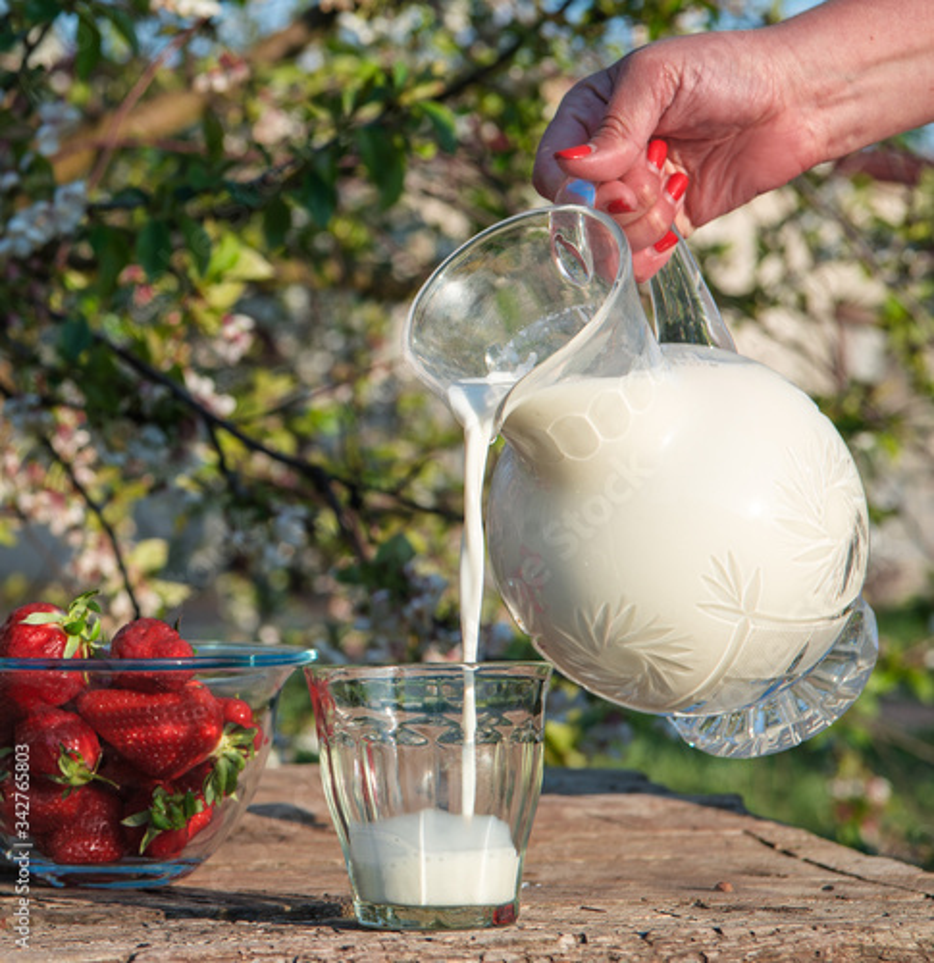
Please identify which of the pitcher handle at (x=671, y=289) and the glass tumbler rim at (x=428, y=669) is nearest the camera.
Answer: Looks like the glass tumbler rim.
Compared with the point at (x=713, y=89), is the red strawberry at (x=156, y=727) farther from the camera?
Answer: no
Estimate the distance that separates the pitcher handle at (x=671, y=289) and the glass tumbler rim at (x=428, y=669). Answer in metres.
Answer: That's roughly 0.203 m.
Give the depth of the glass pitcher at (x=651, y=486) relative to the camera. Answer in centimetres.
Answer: I'd estimate 67.7 cm.
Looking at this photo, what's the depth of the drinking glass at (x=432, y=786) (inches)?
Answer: Looks like 26.0 in.
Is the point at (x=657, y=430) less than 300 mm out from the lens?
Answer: no
